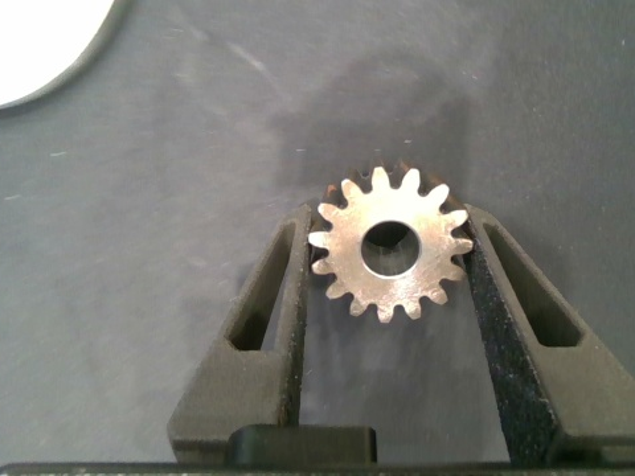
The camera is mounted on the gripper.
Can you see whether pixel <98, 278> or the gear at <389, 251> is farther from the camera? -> pixel <98, 278>
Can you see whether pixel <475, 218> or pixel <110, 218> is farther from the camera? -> pixel <110, 218>
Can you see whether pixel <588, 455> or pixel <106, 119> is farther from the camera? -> pixel <106, 119>
